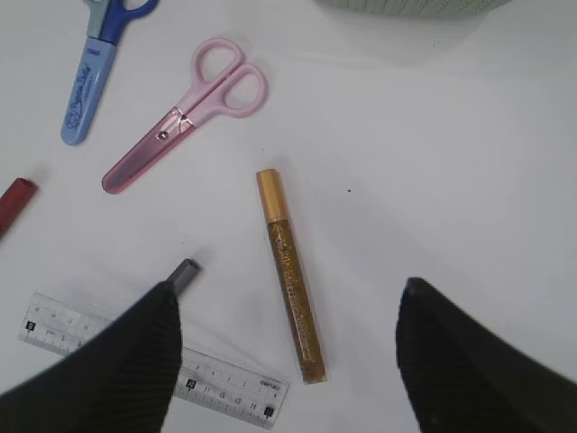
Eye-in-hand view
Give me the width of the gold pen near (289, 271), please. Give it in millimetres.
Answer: ~13mm
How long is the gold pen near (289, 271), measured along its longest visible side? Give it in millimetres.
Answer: ~128mm
